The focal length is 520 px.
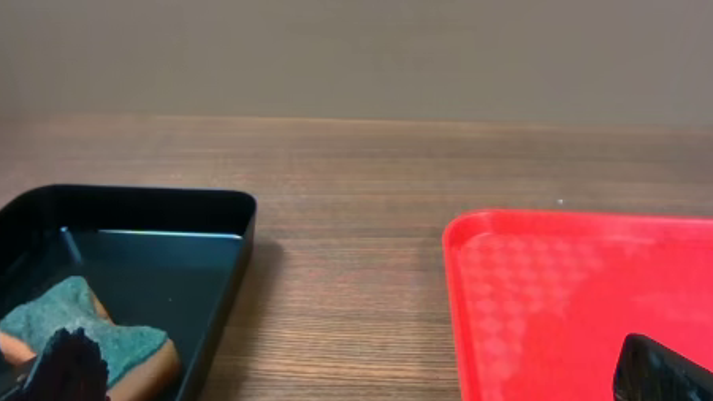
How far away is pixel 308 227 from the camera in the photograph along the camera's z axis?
16.76 inches

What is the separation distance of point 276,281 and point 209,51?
0.333m

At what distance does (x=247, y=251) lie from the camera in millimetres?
365

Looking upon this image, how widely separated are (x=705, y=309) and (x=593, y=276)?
0.072 metres

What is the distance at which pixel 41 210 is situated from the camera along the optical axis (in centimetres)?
39.7

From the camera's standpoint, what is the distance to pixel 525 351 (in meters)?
0.313

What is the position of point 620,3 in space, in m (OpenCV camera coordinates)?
(0.282, -0.210, 0.537)

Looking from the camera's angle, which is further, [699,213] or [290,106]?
[290,106]

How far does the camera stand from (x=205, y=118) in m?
0.619

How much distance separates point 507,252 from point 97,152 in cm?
42.5

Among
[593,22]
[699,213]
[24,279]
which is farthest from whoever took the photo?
[593,22]

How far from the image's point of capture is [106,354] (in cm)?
26.8

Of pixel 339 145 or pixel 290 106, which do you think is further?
pixel 290 106

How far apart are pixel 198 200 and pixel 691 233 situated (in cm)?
39.0

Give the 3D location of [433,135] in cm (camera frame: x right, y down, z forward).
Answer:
(8.7, -7.4, 57.9)

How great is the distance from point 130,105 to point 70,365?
1.974 ft

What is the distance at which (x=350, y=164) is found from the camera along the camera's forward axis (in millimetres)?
518

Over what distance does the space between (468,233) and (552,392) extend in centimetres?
14.5

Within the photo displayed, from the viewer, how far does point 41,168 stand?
0.510 m

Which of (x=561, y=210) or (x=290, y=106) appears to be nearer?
(x=561, y=210)

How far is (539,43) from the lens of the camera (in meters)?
0.564

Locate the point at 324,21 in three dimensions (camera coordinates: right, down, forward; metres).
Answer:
(-0.036, -0.198, 0.561)

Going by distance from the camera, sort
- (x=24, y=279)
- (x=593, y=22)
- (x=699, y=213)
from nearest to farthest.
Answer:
(x=24, y=279) < (x=699, y=213) < (x=593, y=22)
